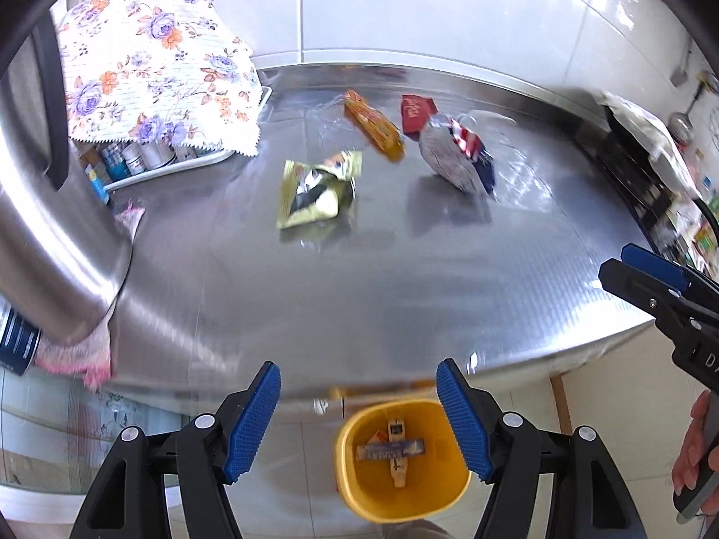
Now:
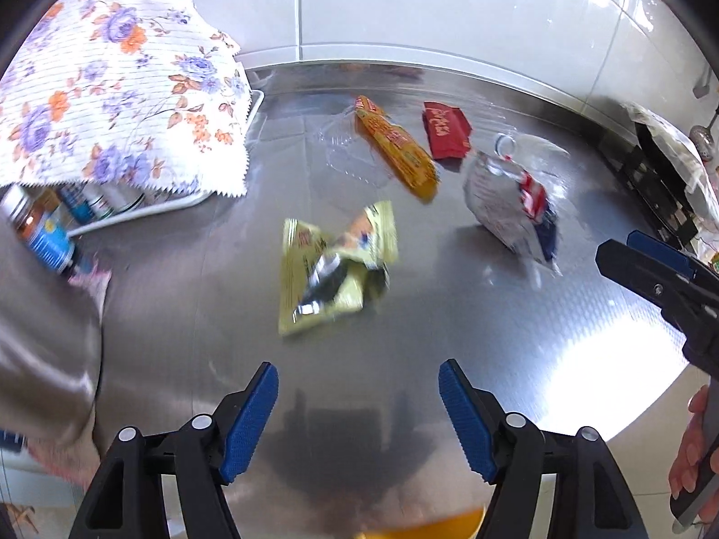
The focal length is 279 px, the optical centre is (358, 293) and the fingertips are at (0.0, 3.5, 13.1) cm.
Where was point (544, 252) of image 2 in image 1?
[485, 186]
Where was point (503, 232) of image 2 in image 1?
[451, 174]
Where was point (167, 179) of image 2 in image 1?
[199, 140]
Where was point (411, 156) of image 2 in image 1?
[383, 128]
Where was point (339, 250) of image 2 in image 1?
[319, 166]
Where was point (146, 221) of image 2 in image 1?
[175, 176]
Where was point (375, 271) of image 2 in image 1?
[345, 184]
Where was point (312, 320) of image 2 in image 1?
[300, 218]
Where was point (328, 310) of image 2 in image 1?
[312, 210]
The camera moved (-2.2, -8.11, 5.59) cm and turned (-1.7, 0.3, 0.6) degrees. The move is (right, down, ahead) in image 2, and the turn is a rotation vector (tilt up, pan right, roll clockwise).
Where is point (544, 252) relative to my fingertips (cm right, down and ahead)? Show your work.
Match in image 1: (485, 186)
Lens distortion: too large to triangulate
Depth ~ 18.1 cm
Right of the camera ~ 14.5 cm
Down from the camera ~ -3.2 cm
From the fingertips = (right, down, depth) - fingertips = (14.5, -3.2, 18.1) - (0.0, 3.5, 13.1) = (14.5, -6.7, 5.0) cm
Between the fingers? no
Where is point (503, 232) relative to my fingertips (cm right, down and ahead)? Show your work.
Match in image 1: (451, 174)
Lens distortion: too large to triangulate
Depth ~ 19.3 cm
Right of the camera ~ 11.3 cm
Down from the camera ~ -4.7 cm
From the fingertips = (right, down, depth) - fingertips = (11.3, -4.7, 19.3) - (0.0, 3.5, 13.1) = (11.3, -8.2, 6.2) cm
Between the fingers? no
